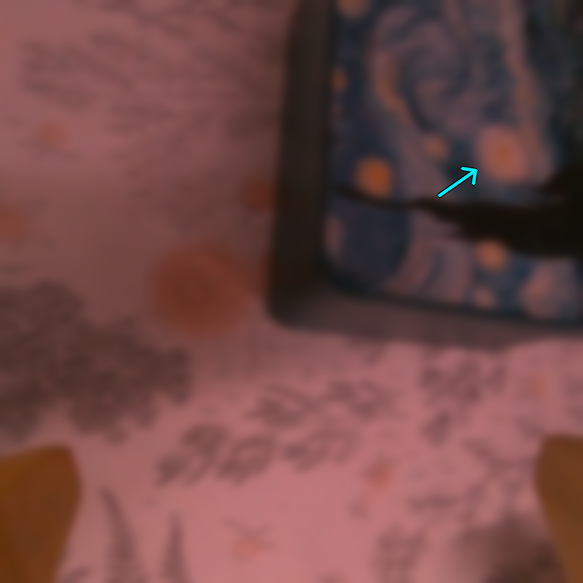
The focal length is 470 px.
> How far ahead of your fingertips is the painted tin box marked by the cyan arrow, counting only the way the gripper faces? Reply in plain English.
Projected onto the approach axis, the distance from the fingertips to the painted tin box marked by the cyan arrow comes to 96mm.
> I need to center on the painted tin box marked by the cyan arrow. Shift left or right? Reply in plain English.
To bring the tool in line with the painted tin box marked by the cyan arrow, nudge it right.
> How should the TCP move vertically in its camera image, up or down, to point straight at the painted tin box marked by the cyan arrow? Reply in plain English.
Going by the hand-eye camera, the hand must shift toward the painted tin box marked by the cyan arrow up.
